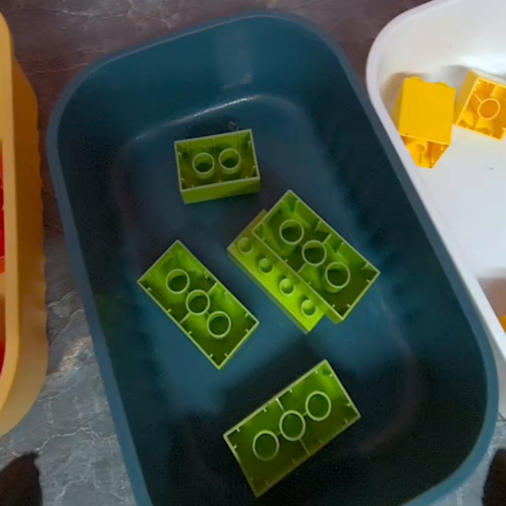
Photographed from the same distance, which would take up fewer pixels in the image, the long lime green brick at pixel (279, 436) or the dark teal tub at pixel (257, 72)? the long lime green brick
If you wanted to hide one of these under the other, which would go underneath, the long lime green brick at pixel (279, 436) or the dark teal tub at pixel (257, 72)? the long lime green brick
